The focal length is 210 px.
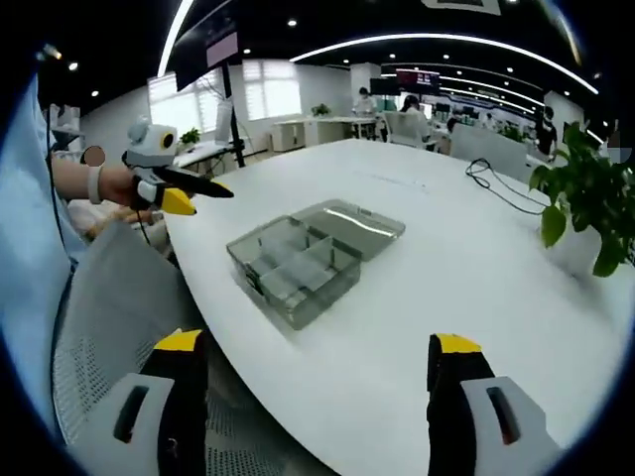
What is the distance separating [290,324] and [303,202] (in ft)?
1.072

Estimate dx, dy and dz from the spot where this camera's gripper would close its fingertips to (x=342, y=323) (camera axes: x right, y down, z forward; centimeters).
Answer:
(2.4, 3.0, 9.9)

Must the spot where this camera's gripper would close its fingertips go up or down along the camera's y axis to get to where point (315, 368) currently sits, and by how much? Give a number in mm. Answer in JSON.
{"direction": "down", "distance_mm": 64}

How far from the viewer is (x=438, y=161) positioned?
2.549 feet

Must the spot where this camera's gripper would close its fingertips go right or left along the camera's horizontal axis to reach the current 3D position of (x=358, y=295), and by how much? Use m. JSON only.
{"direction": "right", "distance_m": 0.047}

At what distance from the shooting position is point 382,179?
58.1cm

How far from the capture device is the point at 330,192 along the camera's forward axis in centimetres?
52.2

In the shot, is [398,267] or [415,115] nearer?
[398,267]

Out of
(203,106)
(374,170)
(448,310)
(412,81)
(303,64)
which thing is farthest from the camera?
(303,64)

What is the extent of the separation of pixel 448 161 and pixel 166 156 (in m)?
1.046

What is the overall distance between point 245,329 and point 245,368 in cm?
5.1

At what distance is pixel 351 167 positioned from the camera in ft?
2.324

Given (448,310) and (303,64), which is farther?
(303,64)

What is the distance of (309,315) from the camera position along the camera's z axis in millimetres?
219

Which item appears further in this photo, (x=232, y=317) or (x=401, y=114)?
(x=401, y=114)

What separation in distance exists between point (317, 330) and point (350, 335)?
3.8 centimetres

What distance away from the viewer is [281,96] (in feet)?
13.828

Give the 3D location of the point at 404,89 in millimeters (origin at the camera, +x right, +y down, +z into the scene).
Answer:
(1176, -2089, 2127)

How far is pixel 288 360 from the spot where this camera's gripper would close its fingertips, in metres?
0.096

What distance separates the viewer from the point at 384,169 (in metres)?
0.676

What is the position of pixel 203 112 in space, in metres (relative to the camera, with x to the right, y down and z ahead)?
(-2.461, -2.801, 3.385)

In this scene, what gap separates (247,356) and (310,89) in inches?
237.69

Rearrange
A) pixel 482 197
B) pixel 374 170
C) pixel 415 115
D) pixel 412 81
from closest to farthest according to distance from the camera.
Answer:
pixel 482 197 < pixel 374 170 < pixel 415 115 < pixel 412 81

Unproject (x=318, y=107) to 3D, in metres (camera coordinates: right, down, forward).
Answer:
(0.016, -2.855, 3.783)

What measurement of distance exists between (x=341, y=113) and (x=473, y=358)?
262.49 inches

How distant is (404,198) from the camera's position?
0.470 metres

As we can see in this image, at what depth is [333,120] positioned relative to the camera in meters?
3.306
